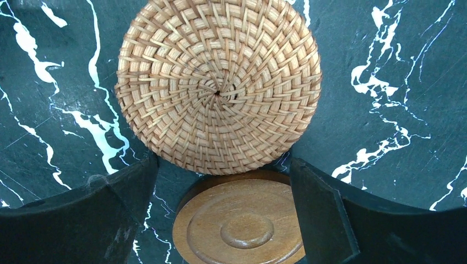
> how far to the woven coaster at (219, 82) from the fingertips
2.0 inches in a straight line.
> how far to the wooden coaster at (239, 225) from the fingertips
2.3 inches in a straight line.
